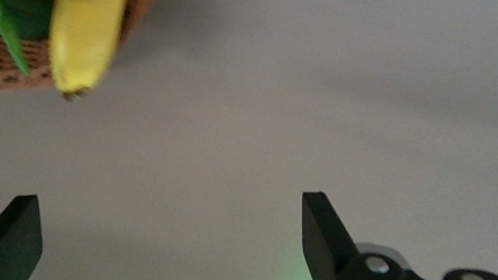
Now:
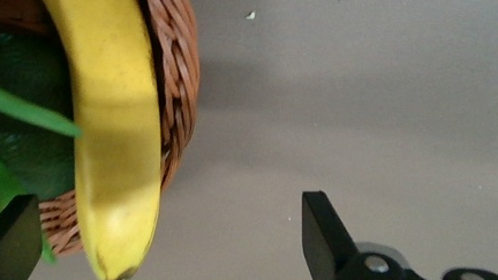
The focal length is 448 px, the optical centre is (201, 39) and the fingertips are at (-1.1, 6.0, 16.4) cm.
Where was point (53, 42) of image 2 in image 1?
out of view
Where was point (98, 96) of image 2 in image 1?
out of view
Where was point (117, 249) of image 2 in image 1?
[77, 69]
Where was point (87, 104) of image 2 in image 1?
out of view
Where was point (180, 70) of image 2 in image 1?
out of view
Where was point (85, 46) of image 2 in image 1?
out of view
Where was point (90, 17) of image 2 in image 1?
out of view
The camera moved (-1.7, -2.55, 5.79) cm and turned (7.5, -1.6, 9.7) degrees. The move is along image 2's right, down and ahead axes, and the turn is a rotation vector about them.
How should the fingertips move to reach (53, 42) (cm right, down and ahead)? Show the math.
Same point in image 1: out of view, so can't triangulate
Depth by eye ≈ 22.3 cm
Right of the camera = (x − centre x) × depth / focal length = (53 − 201) × 22.3 / 448 = -7.4 cm
Down from the camera = (y − centre y) × depth / focal length = (42 − 39) × 22.3 / 448 = 0.1 cm
From the fingertips = (right, down, depth) − fingertips = (-7.4, 0.1, 22.3) − (-1.1, 6.0, 16.4) = (-6.3, -5.9, 5.9) cm
Is that point where the fingertips would close? no
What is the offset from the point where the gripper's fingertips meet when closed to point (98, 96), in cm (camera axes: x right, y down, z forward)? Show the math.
Same point in image 1: out of view, so can't triangulate
Depth by eye ≈ 17.0 cm
Right of the camera = (x − centre x) × depth / focal length = (98 − 201) × 17.0 / 448 = -3.9 cm
Down from the camera = (y − centre y) × depth / focal length = (96 − 39) × 17.0 / 448 = 2.2 cm
From the fingertips = (right, down, depth) − fingertips = (-3.9, 2.2, 17.0) − (-1.1, 6.0, 16.4) = (-2.8, -3.8, 0.6) cm
Is that point where the fingertips would close? no
